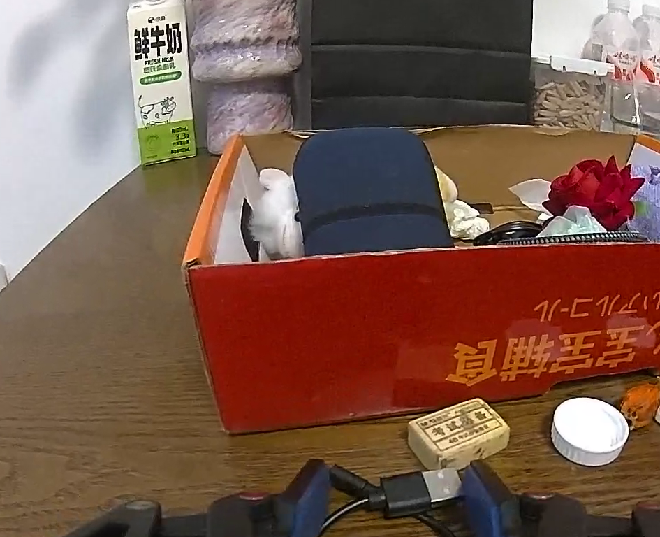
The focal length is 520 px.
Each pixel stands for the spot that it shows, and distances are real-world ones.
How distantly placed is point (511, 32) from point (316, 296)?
51.8 centimetres

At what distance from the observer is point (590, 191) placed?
0.803 feet

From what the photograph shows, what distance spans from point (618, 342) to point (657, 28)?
0.671 metres

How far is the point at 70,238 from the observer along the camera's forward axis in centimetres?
41.9

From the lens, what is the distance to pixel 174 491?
0.559 feet

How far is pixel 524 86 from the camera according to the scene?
567mm

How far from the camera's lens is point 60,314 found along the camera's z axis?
0.971ft

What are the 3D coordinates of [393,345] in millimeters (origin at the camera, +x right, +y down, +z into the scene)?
(22, 26, 177)

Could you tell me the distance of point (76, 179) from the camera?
749 mm

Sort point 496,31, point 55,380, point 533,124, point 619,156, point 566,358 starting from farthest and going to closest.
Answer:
point 533,124, point 496,31, point 619,156, point 55,380, point 566,358

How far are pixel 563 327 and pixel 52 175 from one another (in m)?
0.797

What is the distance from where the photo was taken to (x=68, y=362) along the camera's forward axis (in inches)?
9.80

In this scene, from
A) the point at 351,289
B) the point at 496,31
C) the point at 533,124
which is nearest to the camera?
the point at 351,289

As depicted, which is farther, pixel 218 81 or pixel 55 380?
pixel 218 81

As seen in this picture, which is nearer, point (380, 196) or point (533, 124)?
point (380, 196)

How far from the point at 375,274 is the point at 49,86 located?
0.745m

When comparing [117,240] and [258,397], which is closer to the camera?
[258,397]

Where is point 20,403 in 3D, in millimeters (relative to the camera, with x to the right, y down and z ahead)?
(-155, 59, 219)

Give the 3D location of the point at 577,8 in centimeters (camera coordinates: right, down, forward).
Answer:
(33.2, -38.5, 61.9)

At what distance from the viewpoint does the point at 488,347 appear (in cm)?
18.2

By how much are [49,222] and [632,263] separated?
2.770ft

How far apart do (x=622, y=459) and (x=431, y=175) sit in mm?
164

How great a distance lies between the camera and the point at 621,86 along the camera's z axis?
0.574m
